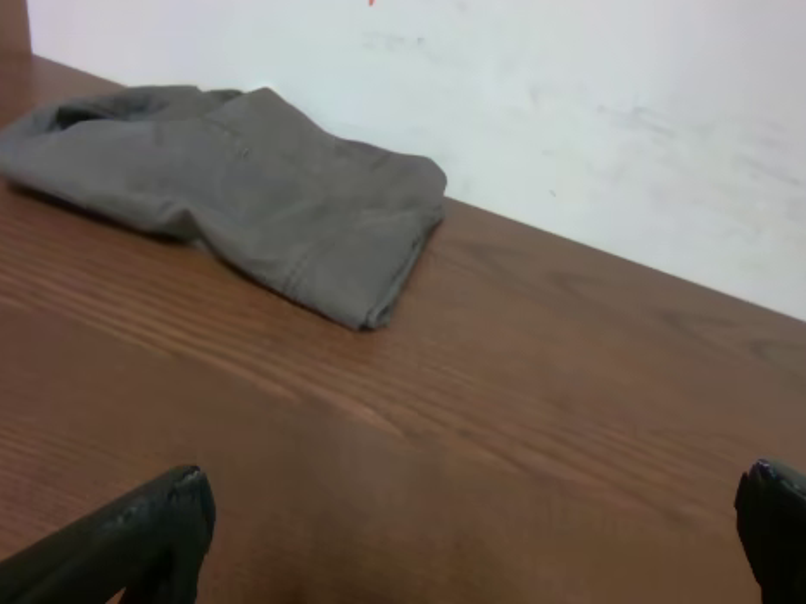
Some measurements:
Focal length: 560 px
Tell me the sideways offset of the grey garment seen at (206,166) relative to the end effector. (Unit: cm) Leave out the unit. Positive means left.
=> +20.7
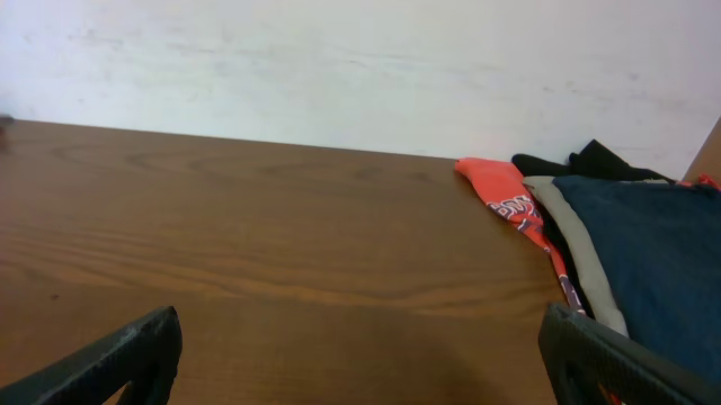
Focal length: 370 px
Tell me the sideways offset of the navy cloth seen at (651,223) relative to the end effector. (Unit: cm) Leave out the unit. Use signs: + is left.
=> -32.3
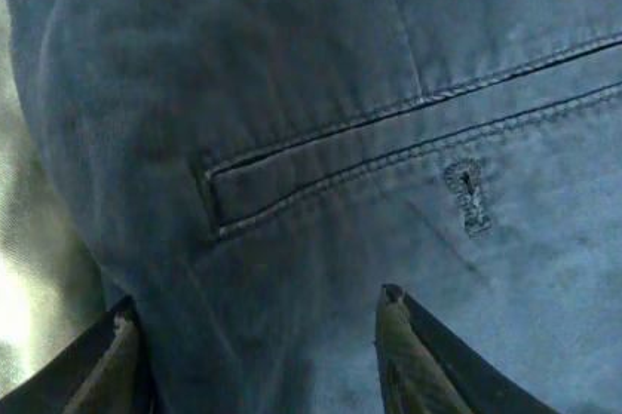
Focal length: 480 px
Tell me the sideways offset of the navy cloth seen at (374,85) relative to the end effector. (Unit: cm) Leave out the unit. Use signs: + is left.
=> -2.8
